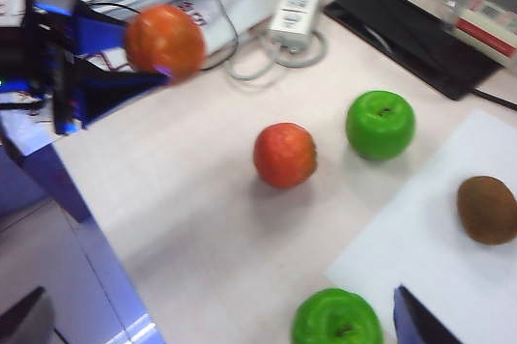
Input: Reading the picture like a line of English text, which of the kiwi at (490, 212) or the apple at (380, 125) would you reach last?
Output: The kiwi.
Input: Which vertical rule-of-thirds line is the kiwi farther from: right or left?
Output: Left.
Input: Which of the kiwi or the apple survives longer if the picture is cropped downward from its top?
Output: The kiwi.
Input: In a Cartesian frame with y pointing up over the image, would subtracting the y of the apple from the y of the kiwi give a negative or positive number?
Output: Negative.
